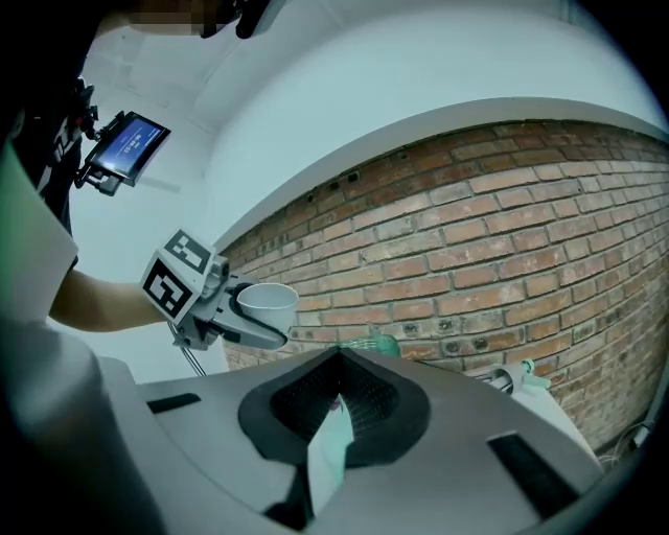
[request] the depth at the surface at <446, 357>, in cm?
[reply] About 33.8 centimeters.
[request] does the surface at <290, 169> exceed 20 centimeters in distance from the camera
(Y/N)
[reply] Y.
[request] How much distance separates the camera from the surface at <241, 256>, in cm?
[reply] I'd estimate 84.4 centimeters.
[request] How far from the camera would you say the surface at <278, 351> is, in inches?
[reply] The depth is 25.5 inches.
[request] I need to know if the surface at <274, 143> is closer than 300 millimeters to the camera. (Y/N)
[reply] N.
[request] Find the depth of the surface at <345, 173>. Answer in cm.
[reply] Close to 52.1 centimeters.
